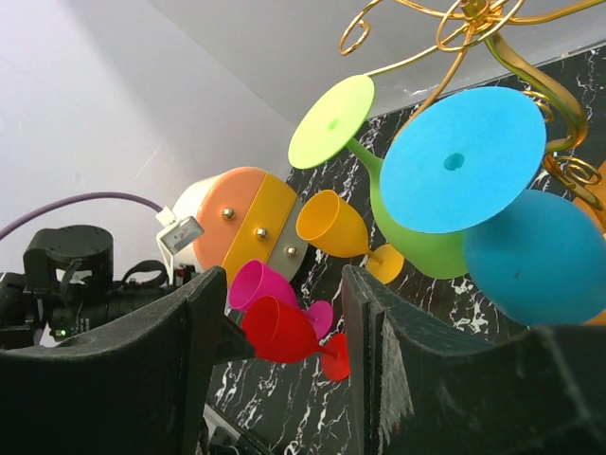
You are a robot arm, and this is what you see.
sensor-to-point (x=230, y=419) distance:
0.71 m
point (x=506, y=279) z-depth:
0.22 m
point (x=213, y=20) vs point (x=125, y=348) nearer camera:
Point (x=125, y=348)
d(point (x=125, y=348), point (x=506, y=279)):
0.22 m
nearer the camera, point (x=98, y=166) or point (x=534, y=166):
Point (x=534, y=166)
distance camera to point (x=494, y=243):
0.21 m
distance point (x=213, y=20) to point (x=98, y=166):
0.41 m
